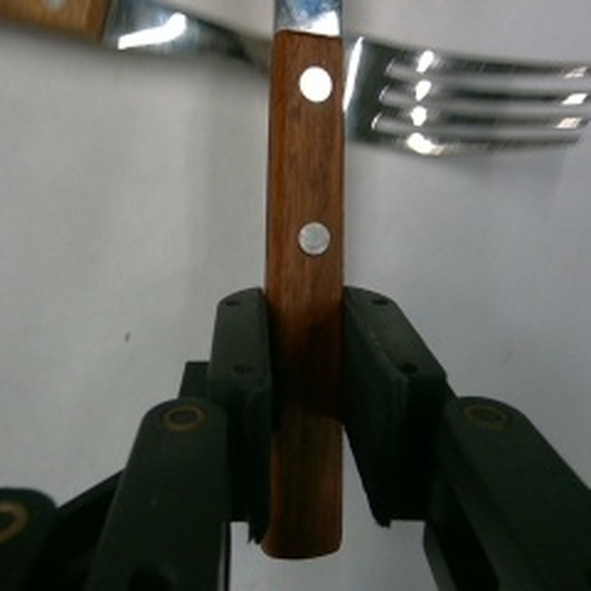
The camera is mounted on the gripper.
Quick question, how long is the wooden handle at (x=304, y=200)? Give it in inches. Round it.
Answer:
3 inches.
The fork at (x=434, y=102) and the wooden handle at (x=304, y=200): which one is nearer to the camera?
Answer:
The wooden handle.
